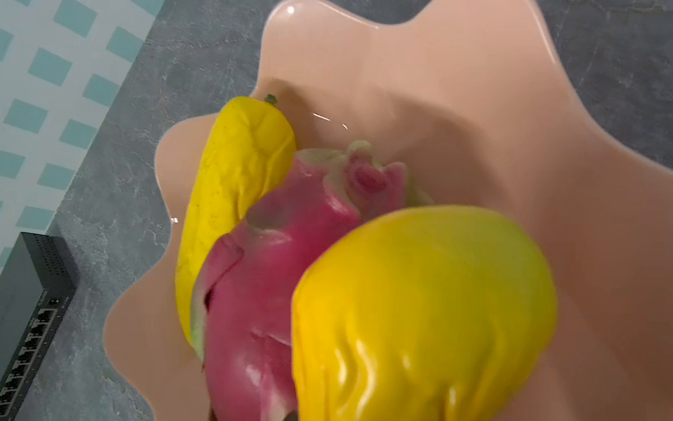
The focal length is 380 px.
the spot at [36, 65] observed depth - 0.460 m.
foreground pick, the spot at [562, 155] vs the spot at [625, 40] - The spot at [562, 155].
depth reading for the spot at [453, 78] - 0.145 m.
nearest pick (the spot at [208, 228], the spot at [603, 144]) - The spot at [603, 144].
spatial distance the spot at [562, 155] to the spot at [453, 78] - 0.053 m.
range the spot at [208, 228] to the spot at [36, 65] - 0.417 m.
